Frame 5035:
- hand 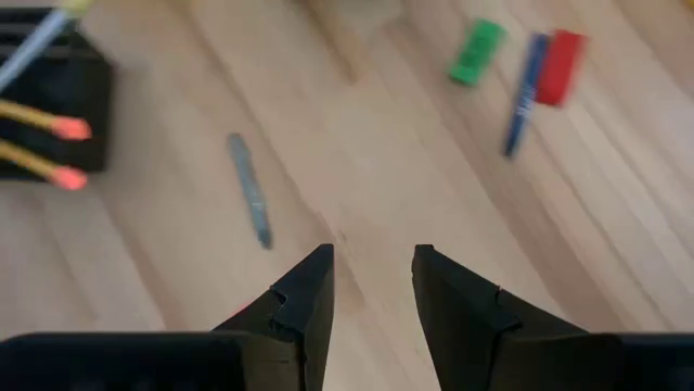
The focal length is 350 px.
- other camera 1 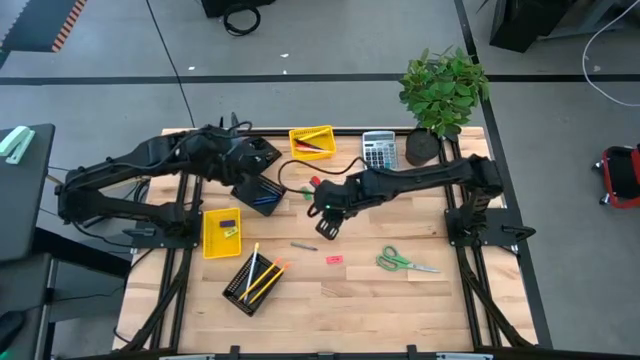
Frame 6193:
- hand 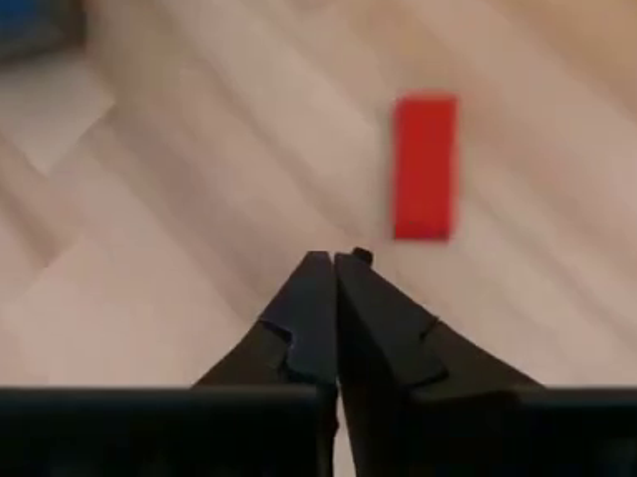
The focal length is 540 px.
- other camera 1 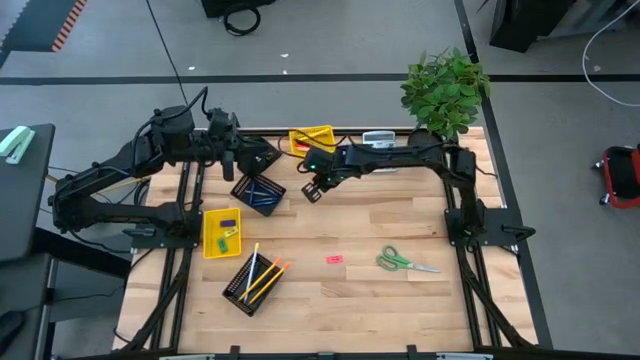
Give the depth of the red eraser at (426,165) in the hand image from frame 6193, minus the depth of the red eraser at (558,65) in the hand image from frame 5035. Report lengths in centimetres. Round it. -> -6 cm
